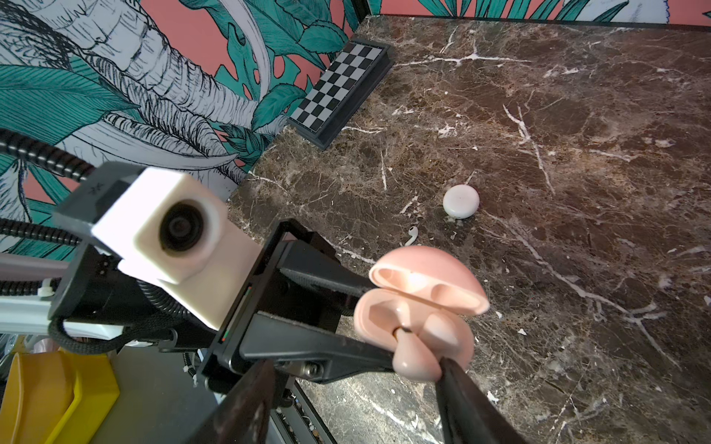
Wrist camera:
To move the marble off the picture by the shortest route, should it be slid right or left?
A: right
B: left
A

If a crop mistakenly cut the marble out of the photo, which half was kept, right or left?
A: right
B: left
B

